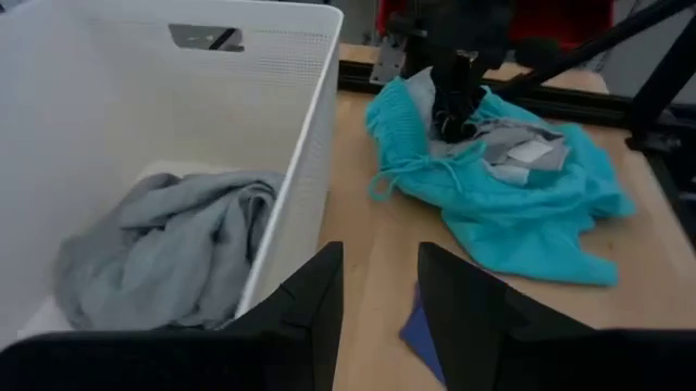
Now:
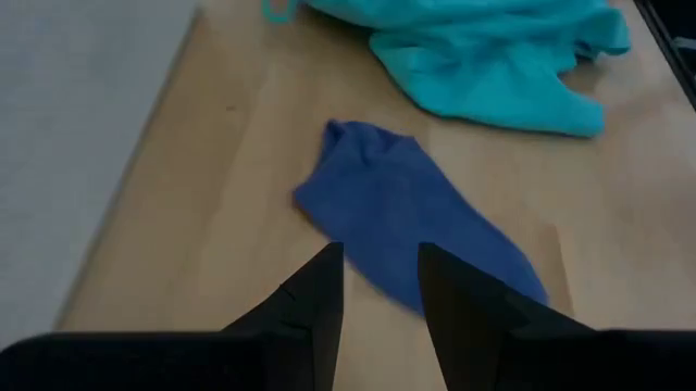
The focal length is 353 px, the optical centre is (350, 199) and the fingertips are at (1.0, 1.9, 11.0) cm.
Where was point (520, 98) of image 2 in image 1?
[547, 260]
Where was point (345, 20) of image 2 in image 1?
[425, 201]
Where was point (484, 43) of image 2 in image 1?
[521, 222]
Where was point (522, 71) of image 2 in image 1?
[548, 240]
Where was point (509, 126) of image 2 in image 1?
[541, 278]
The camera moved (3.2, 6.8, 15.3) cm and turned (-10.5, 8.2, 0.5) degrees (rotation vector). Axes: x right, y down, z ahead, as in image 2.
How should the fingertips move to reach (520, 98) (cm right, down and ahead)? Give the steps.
Same point in image 1: (547, 260)
Lens distortion: small
Corrected for the turn = (547, 260) rotated by (10.5, -8.2, -0.5) degrees = (483, 191)
Disparity in y = 191 - 98 = 93 px
Pixels from centre = 191 - 199 = -8 px
Depth = (focal length * move down - pixels from centre * move ahead) / disparity = (353 * 6.8 - (-8) * 15.3) / 93 = (2400.4 - (-122.4)) / 93 = 2522.8 / 93 = 27.1 cm
Right of the camera = (x - centre x) * depth / focal length = (520 - 350) * 27.1 / 353 = 13.1 cm
Down from the camera = (y - centre y) * depth / focal length = (98 - 199) * 27.1 / 353 = -7.8 cm
Offset = (right, down, depth) - fingertips = (13.1, -7.8, 27.1) - (1.0, 1.9, 11.0) = (12.1, -9.7, 16.1) cm
Between the fingers? no
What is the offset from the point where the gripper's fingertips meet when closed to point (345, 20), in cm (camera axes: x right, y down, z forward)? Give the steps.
Same point in image 1: (425, 201)
Lens distortion: small
Corrected for the turn = (425, 201) rotated by (10.5, -8.2, -0.5) degrees = (374, 136)
Disparity in y = 136 - 20 = 116 px
Pixels from centre = 136 - 199 = -63 px
Depth = (focal length * move down - pixels from centre * move ahead) / disparity = (353 * 6.8 - (-63) * 15.3) / 116 = (2400.4 - (-963.9)) / 116 = 3364.3 / 116 = 29.0 cm
Right of the camera = (x - centre x) * depth / focal length = (345 - 350) * 29.0 / 353 = -0.4 cm
Down from the camera = (y - centre y) * depth / focal length = (20 - 199) * 29.0 / 353 = -14.7 cm
Offset = (right, down, depth) - fingertips = (-0.4, -14.7, 29.0) - (1.0, 1.9, 11.0) = (-1.4, -16.6, 18.0) cm
Between the fingers? no
